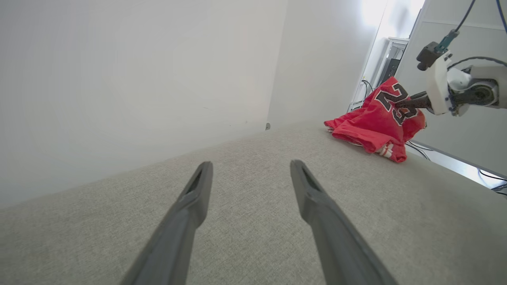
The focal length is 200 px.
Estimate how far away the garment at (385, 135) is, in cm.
40.9
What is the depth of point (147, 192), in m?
0.229
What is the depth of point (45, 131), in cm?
28.4
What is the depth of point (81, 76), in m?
0.298
